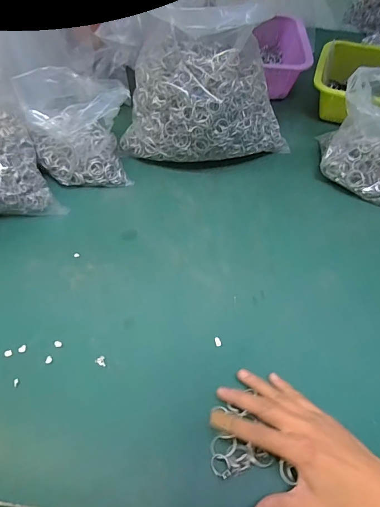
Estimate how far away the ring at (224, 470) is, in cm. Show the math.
Opposite edges: (216, 453), (223, 480)
True size ≈ 2.5 cm
Size in the image = √((223 − 216)² + (480 − 453)²) = 28 px
Focal length ≈ 370 px
Depth = focal length × true size / size in the image = 370 × 2.5 / 28 = 33.0 cm
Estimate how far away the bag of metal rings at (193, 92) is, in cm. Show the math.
Opposite edges: (119, 145), (287, 145)
True size ≈ 25.3 cm
Size in the image = 287 − 119 = 168 px
Depth = focal length × true size / size in the image = 370 × 25.3 / 168 = 55.7 cm
